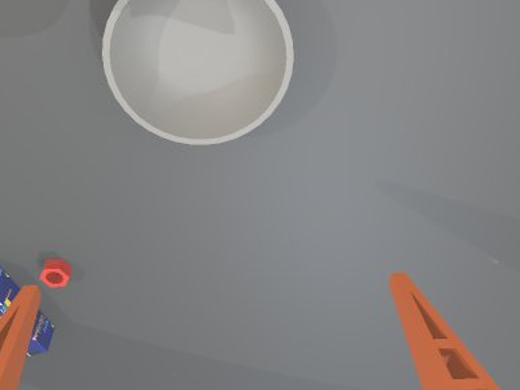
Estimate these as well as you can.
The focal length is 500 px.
Q1. Are the gripper fingertips closer than 26 centimetres to the bowl at pixel (198, 53)? Return a boolean.
A1. true

Q2. Is the nut at pixel (55, 277) located at the right of the gripper, in this picture? Return a boolean.
A2. false

Q3. How far to the left or right of where the gripper is pointing is the spot at (144, 236)?
A3. 4.2 centimetres left

Q4. Forward gap along the tool axis between gripper tips and the nut at pixel (55, 277)?
A4. approximately 12.4 centimetres

